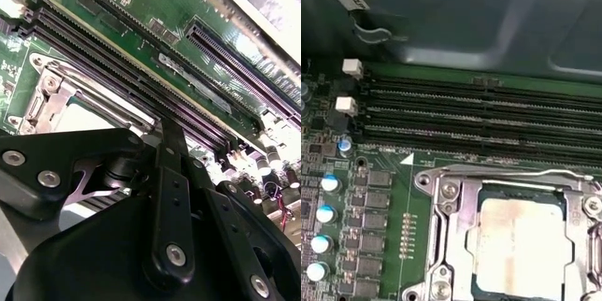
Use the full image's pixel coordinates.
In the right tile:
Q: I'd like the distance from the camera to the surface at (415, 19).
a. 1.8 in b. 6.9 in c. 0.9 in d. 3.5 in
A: b
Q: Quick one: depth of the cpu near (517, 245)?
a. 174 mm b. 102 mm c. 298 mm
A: a
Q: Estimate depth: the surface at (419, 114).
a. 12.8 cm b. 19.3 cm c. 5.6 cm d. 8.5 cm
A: b
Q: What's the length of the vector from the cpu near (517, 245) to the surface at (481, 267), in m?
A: 0.020 m.
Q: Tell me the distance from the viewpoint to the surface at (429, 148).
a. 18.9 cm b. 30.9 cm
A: a
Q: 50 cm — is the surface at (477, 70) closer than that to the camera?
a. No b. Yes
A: b
